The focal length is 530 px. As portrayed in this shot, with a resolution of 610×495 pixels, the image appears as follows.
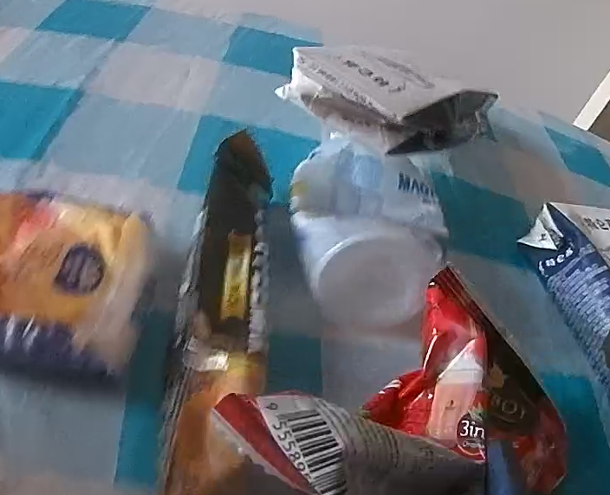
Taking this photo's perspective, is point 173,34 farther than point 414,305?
Yes

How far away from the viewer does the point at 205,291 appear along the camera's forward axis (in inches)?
6.05

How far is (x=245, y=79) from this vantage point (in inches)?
10.60

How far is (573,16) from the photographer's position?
1.184 m

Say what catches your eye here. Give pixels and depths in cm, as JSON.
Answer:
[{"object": "blue-checked tablecloth", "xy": [13, 120], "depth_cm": 19.9}, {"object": "white plastic bottle", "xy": [368, 241], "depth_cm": 16.1}, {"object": "black-and-gold wrapper", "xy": [225, 293], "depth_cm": 15.4}, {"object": "squashed grey carton", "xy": [386, 94], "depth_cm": 18.8}, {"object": "yellow biscuit pack", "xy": [26, 285], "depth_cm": 13.6}]

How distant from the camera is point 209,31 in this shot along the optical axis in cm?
29.7

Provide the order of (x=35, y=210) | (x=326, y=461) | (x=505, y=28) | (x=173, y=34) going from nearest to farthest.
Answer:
(x=326, y=461), (x=35, y=210), (x=173, y=34), (x=505, y=28)

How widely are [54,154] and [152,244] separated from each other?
71 mm

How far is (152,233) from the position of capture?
0.161 metres

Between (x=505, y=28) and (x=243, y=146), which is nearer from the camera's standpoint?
(x=243, y=146)

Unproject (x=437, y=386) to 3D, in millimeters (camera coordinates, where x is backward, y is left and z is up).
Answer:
(-127, -33, -35)

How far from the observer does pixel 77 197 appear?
0.180 metres

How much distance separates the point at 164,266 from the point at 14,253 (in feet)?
0.164

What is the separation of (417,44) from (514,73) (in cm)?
28.2

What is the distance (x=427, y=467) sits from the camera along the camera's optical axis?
97mm

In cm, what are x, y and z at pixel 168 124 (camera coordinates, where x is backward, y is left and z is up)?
(-22.3, 6.0, 5.4)

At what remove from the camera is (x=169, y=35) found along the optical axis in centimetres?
28.2

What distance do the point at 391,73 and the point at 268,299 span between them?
103 millimetres
